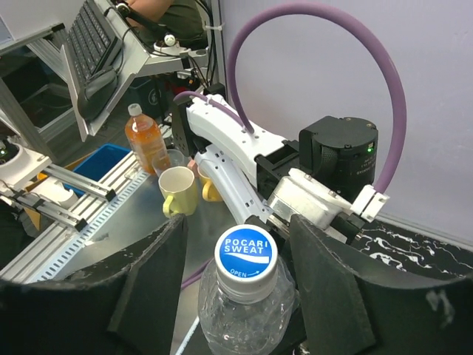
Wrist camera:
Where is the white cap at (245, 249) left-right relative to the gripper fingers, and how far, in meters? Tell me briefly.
0.005m to the right or so.
